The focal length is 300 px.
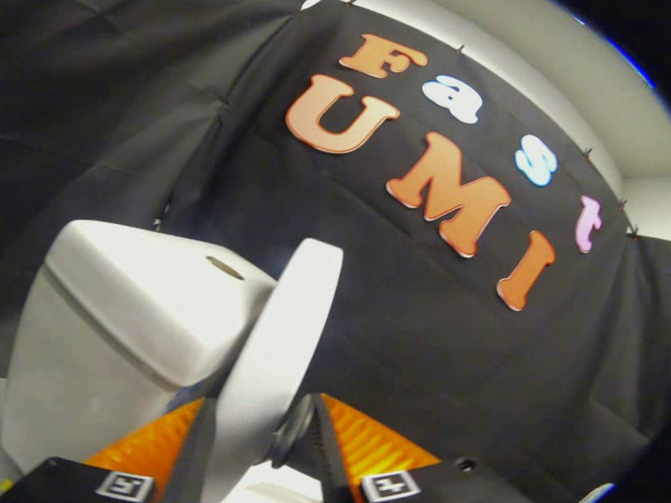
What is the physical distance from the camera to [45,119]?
49.4 cm

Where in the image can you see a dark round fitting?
(292, 432)

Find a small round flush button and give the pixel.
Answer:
[224,267]

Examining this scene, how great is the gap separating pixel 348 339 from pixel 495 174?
0.990 metres

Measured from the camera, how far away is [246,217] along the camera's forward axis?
1.149 meters

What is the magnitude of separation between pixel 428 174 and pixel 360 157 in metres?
0.278

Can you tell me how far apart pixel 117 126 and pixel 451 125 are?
130.9 centimetres

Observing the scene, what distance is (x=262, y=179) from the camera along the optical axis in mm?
1157

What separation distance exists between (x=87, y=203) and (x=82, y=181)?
108mm

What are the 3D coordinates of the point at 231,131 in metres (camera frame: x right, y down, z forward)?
(-0.424, -0.613, 1.168)

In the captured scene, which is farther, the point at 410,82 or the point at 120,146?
the point at 410,82

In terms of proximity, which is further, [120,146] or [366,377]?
[366,377]

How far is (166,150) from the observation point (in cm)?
101.1

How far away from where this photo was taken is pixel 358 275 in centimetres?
110.6

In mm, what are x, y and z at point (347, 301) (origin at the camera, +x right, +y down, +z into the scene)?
(47, 207, 1100)

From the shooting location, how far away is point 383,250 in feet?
3.641

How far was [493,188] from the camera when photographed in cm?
111.3

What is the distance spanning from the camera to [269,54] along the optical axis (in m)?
1.111
